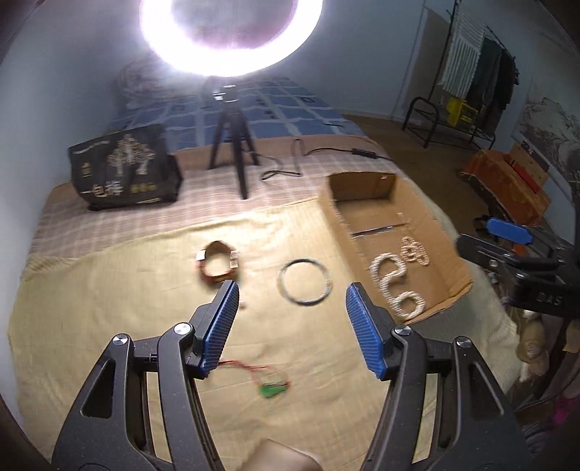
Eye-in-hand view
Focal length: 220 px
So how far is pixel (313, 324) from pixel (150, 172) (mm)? 350 mm.
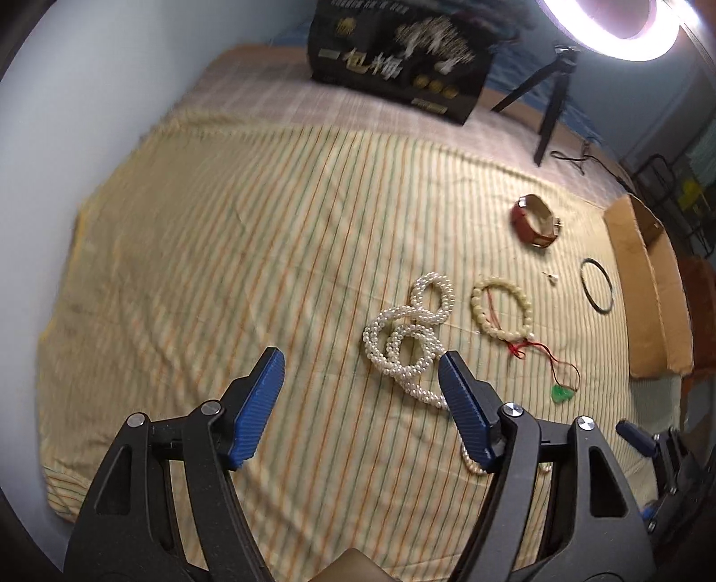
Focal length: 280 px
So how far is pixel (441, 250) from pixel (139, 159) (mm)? 350 mm.
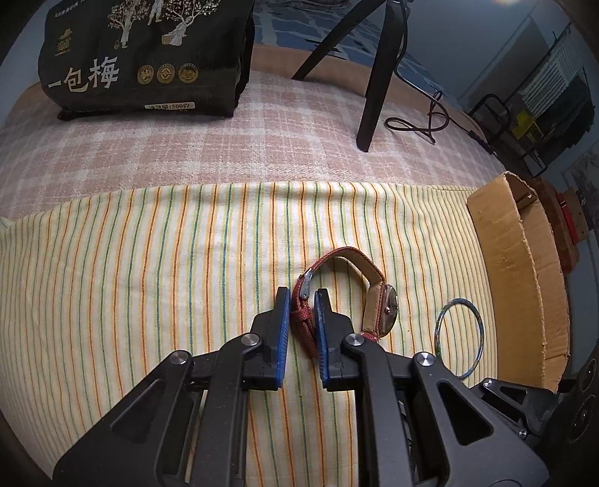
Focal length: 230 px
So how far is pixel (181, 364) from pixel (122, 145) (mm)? 170 mm.
